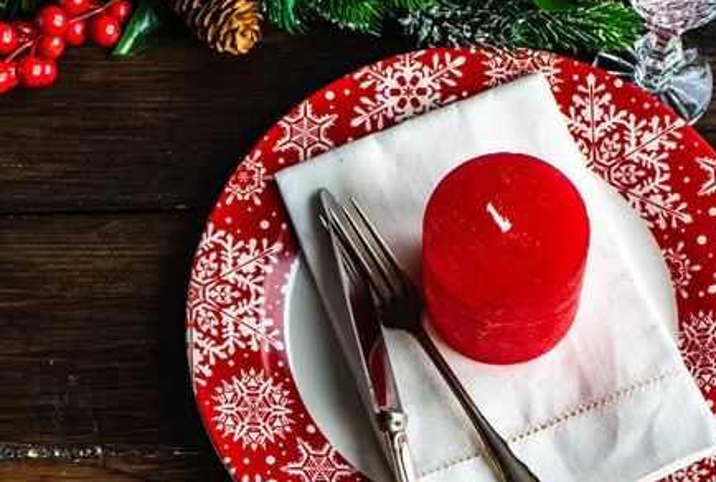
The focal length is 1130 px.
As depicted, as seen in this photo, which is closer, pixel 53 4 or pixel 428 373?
pixel 428 373

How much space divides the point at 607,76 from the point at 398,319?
0.23 meters

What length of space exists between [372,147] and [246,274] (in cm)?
12

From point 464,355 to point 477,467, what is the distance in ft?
0.24

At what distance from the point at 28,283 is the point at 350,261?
0.24 metres

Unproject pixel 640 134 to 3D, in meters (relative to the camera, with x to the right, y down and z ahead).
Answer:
(0.20, -0.07, 0.79)

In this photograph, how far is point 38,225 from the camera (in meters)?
0.83

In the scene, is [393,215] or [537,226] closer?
[537,226]

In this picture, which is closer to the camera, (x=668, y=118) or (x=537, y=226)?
(x=537, y=226)

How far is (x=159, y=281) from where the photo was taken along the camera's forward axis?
809 mm

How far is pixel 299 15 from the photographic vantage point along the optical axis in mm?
868

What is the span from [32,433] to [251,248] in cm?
20

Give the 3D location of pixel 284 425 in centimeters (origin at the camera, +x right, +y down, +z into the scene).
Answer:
(-5, 12, 74)

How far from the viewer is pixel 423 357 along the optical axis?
739 millimetres

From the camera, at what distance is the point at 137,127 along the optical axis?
33.6 inches

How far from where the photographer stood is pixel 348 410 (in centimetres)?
74

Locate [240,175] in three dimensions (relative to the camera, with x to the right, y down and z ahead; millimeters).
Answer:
(-83, -46, 792)

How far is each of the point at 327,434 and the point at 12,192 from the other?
31 cm

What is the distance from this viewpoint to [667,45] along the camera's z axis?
84cm

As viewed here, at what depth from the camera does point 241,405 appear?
2.44 feet

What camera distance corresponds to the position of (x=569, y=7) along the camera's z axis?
85cm
